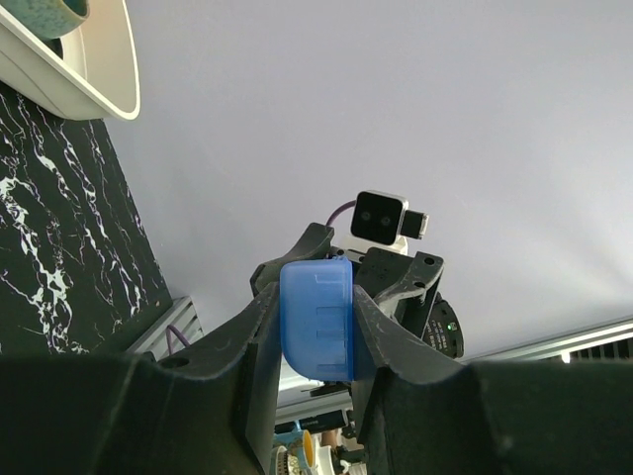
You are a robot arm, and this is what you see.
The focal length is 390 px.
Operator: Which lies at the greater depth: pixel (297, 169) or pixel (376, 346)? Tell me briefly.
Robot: Comparing pixel (297, 169) with pixel (376, 346), the object at greater depth is pixel (297, 169).
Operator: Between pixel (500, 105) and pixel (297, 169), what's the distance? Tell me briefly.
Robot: A straight line from pixel (500, 105) to pixel (297, 169) would be 386 mm long.
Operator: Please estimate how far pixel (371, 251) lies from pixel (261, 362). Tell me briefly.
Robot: The vector from pixel (371, 251) to pixel (261, 362) has a length of 236 mm.
